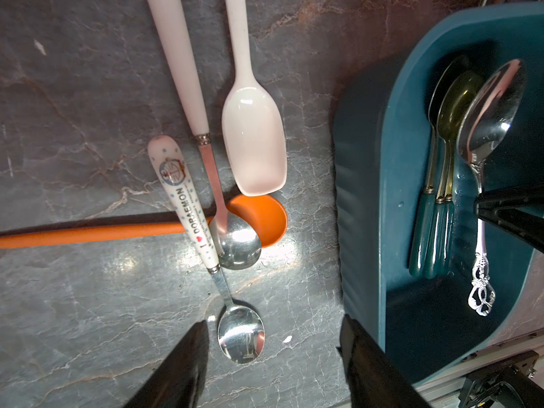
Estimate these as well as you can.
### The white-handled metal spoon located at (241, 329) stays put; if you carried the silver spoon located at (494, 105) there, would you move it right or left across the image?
Left.

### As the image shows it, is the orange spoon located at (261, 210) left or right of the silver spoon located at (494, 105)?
Left.

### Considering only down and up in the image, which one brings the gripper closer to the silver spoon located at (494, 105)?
Up.

